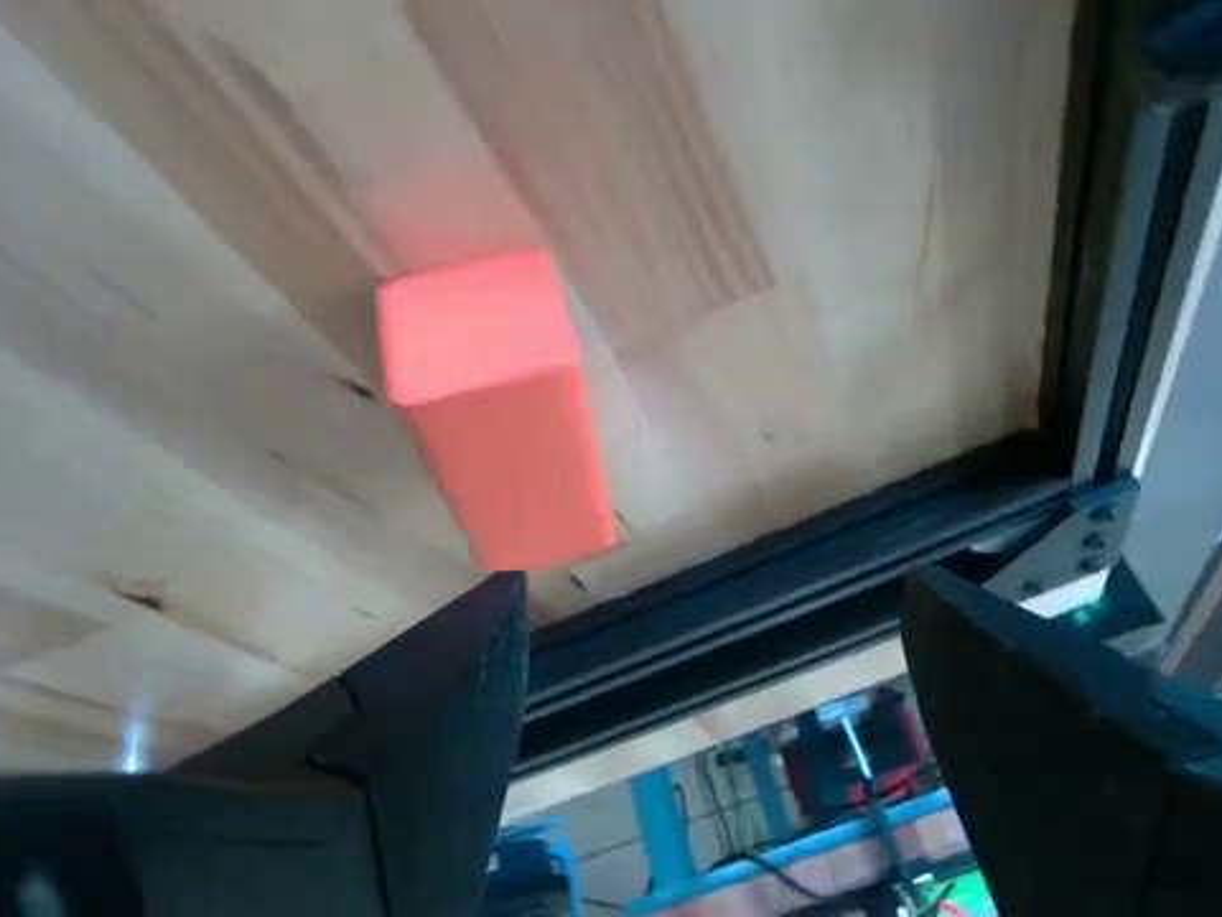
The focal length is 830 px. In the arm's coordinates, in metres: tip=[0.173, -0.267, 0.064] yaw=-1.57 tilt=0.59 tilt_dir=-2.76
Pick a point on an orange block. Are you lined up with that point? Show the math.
Orange block: pixel (474, 332)
Where the gripper would land: (605, 254)
Offset right in the picture ≈ -0.026 m
Offset up in the picture ≈ 0.002 m
Picture right, in the arm's axes = (cos(yaw), sin(yaw)) = (cos(-1.57), sin(-1.57)) = (0.001, -1.000)
Picture up, in the arm's axes = (-sin(yaw), cos(yaw)) = (1.000, 0.001)
Move = offset right * picture right + offset up * picture up = -0.026 * (0.001, -1.000) + 0.002 * (1.000, 0.001) = (0.002, 0.026) m
Goal = tip + move = (0.173, -0.267) + (0.002, 0.026) = (0.175, -0.241) m
Distance to move = sqrt(0.002^2 + 0.026^2) = 0.026 m
Lined up (within 0.02 m)? 0.026 >= 0.02, so no
